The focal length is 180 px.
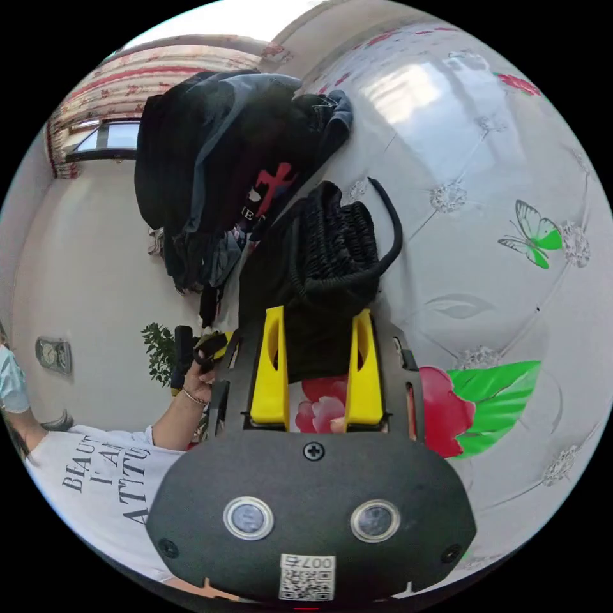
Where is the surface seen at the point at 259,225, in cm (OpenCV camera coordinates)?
(-12.5, -22.6, 42.2)

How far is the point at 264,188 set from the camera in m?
0.325

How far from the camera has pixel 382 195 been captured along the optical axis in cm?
18.6

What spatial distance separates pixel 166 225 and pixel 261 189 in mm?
255

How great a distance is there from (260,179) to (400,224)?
30.1 cm

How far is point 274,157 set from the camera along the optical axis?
0.856 feet

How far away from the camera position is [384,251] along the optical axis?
0.609 feet

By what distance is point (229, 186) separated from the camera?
0.977 ft

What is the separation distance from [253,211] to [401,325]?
1.335 feet

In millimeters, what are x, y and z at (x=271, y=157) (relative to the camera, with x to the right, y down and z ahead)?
(-68, -294, 260)

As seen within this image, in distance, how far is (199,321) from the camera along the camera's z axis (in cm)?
141.8

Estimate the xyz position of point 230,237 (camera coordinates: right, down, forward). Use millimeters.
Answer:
(-312, -303, 645)

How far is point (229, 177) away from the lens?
28.0 centimetres

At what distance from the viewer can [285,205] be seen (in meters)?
0.375

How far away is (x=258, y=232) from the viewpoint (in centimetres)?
44.5
